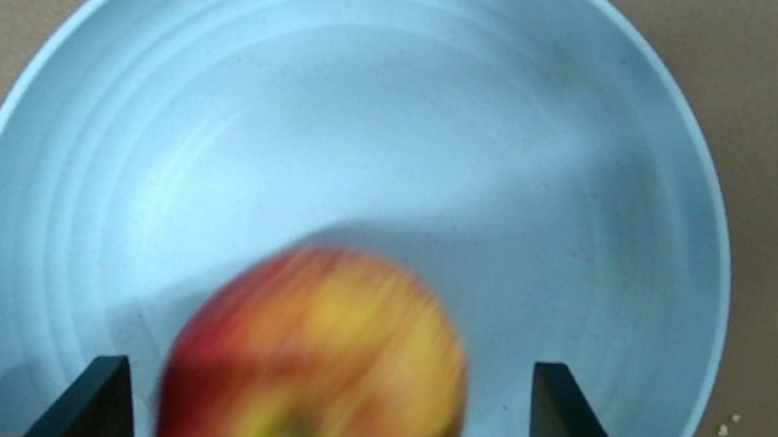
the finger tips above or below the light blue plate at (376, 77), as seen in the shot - below
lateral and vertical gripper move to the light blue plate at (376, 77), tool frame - right by 1.0 centimeters / up by 7.9 centimeters
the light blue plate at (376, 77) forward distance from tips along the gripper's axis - 3.3 centimeters
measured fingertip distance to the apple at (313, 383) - 2.7 centimeters
